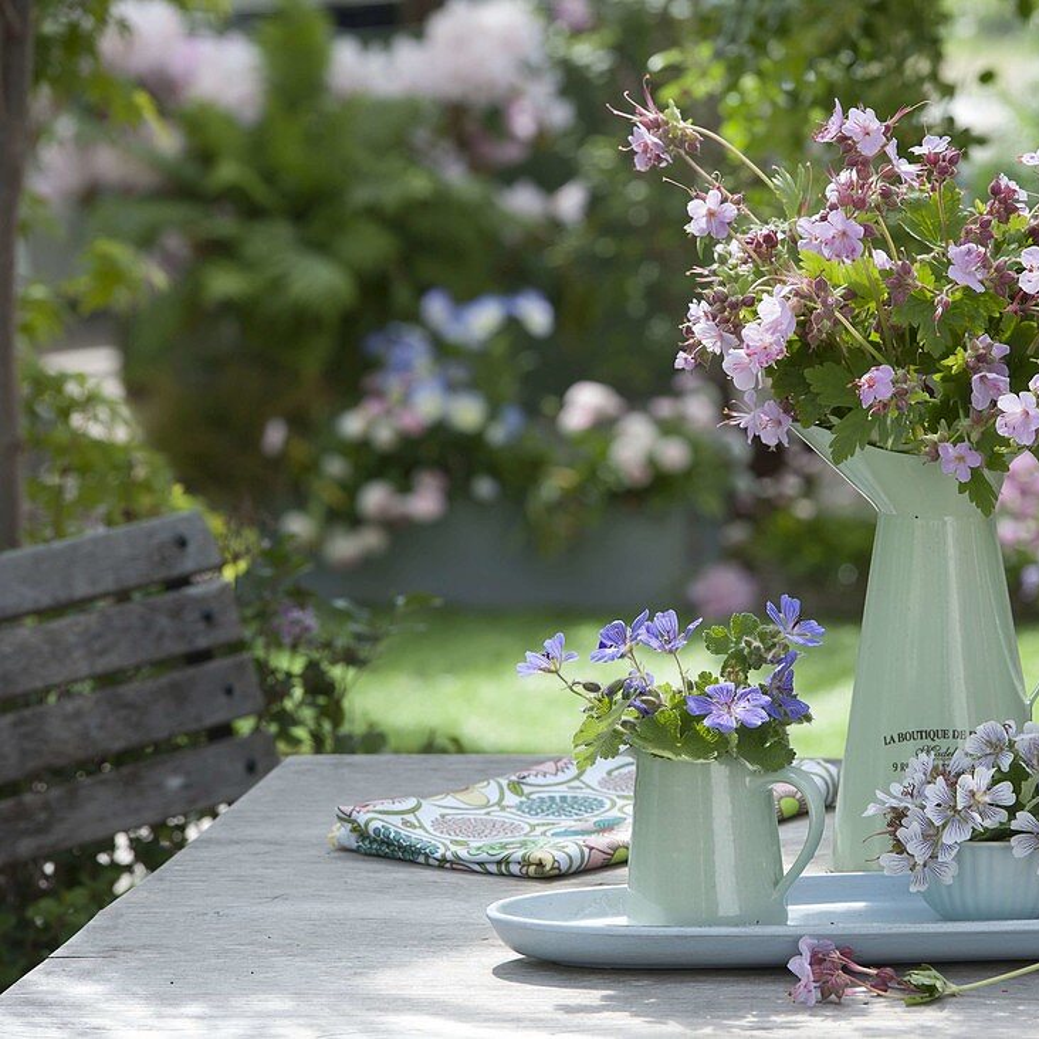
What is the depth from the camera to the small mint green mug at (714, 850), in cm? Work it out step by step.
Edges: (630, 836), (823, 836)
True size parallel to the image plane ≈ 10.6 cm
Size in pixels = 823 - 630 = 193 px
Focal length ≈ 5570 px
Distance from the camera = focal length * true size / size in pixels = 5570 * 10.6 / 193 = 305.9 cm
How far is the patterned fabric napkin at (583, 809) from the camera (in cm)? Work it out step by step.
Edges: (361, 854), (833, 761)
True size parallel to the image plane ≈ 28.8 cm
Size in pixels = sqrt((833 - 361)^2 + (854 - 761)^2) = 481 px
Distance from the camera = focal length * true size / size in pixels = 5570 * 28.8 / 481 = 333.5 cm
